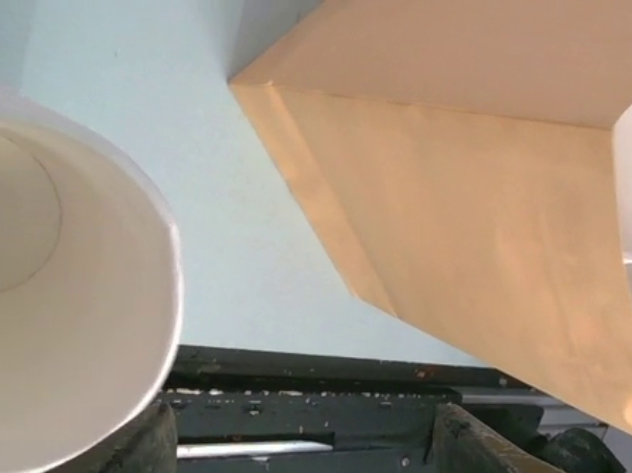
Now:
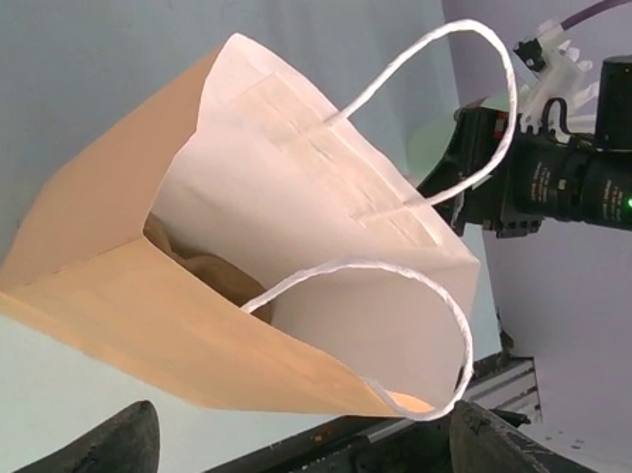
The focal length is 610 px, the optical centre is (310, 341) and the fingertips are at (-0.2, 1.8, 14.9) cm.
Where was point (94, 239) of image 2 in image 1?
[497, 94]
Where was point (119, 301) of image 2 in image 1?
[441, 168]
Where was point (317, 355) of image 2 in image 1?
[629, 337]
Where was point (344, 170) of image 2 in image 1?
out of view
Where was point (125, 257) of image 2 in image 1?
[539, 137]
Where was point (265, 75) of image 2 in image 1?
out of view
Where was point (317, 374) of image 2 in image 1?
[589, 350]
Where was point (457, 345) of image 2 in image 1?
out of view
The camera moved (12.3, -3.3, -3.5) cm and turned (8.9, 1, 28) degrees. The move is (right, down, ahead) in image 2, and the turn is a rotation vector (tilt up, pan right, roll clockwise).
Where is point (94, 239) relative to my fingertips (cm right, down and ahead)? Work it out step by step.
Same point in image 1: (497, 94)
Lens distortion: small
With the camera's turn undone = (497, 94) rotated by (-8.9, -1, -28) degrees = (368, 144)
Shift in x = 368 - 94 = 274 px
Pixels from centre = 368 - 310 = 58 px
Depth = (focal length * move right - pixels from centre * move ahead) / shift = (610 * 12.3 - 58 * (-3.5)) / 274 = (7503 - (-203)) / 274 = 7706 / 274 = 28.1 cm
Right of the camera = (x - centre x) * depth / focal length = (94 - 310) * 28.1 / 610 = -10.0 cm
Down from the camera = (y - centre y) * depth / focal length = (239 - 341) * 28.1 / 610 = -4.7 cm
From the fingertips = (right, down, depth) - fingertips = (-10.0, -4.7, 28.1) - (-0.2, 1.8, 14.9) = (-9.8, -6.5, 13.2) cm
Between the fingers? no
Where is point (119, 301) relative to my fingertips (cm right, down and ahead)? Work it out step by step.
Same point in image 1: (441, 168)
Lens distortion: small
With the camera's turn undone = (441, 168) rotated by (-8.9, -1, -28) degrees = (355, 227)
Shift in x = 355 - 119 = 236 px
Pixels from centre = 355 - 310 = 45 px
Depth = (focal length * move right - pixels from centre * move ahead) / shift = (610 * 12.3 - 45 * (-3.5)) / 236 = (7503 - (-157.5)) / 236 = 7660.5 / 236 = 32.5 cm
Right of the camera = (x - centre x) * depth / focal length = (119 - 310) * 32.5 / 610 = -10.2 cm
Down from the camera = (y - centre y) * depth / focal length = (301 - 341) * 32.5 / 610 = -2.1 cm
From the fingertips = (right, down, depth) - fingertips = (-10.2, -2.1, 32.5) - (-0.2, 1.8, 14.9) = (-10.0, -3.9, 17.6) cm
Between the fingers? no
